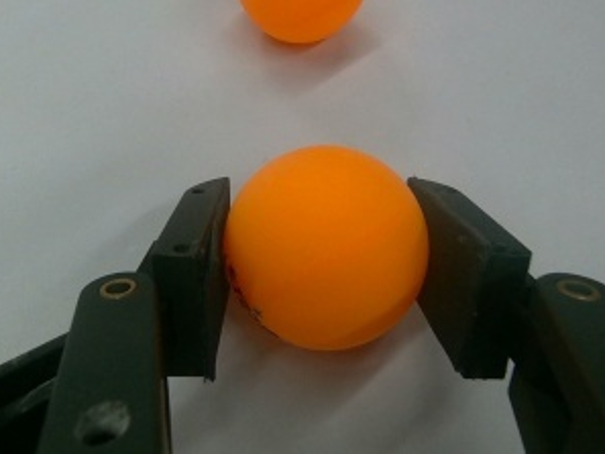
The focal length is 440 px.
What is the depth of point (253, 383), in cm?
9.6
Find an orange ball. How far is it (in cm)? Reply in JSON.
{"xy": [324, 245], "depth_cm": 6.7}
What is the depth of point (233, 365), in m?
0.10
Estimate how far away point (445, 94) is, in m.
0.14
